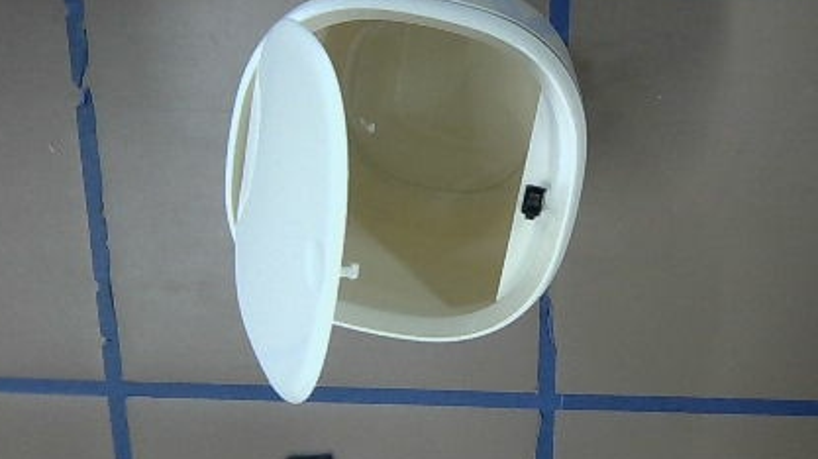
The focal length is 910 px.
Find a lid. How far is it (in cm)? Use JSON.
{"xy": [293, 199], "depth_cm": 27.9}
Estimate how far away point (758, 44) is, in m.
0.456
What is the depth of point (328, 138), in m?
0.253
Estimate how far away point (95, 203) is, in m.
0.486
